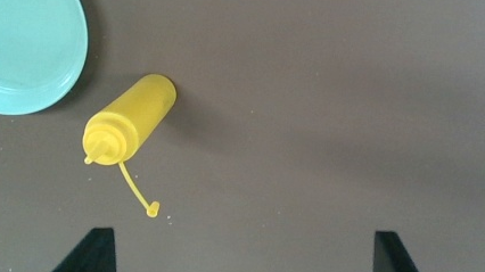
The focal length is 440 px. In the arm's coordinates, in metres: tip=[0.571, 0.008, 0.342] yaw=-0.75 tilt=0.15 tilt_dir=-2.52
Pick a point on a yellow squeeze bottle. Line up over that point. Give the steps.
Yellow squeeze bottle: pixel (117, 130)
Spot straight below the gripper: (274, 56)
Gap right in the image ≈ -0.126 m
Gap up in the image ≈ -0.033 m
Image right, in the arm's axes = (cos(yaw), sin(yaw)) = (cos(-0.75), sin(-0.75)) = (0.732, -0.682)
Image up, in the arm's axes = (-sin(yaw), cos(yaw)) = (0.682, 0.732)
Move = gap right × image right + gap up × image up = -0.126 × (0.732, -0.682) + (-0.033) × (0.682, 0.732) = (-0.115, 0.062) m
Target = tip + move = (0.571, 0.008) + (-0.115, 0.062) = (0.456, 0.070) m
Length of the move = √((-0.115)² + 0.062²) = 0.131 m
Lined up before moving (within 0.02 m)? 0.131 ≥ 0.02, so no
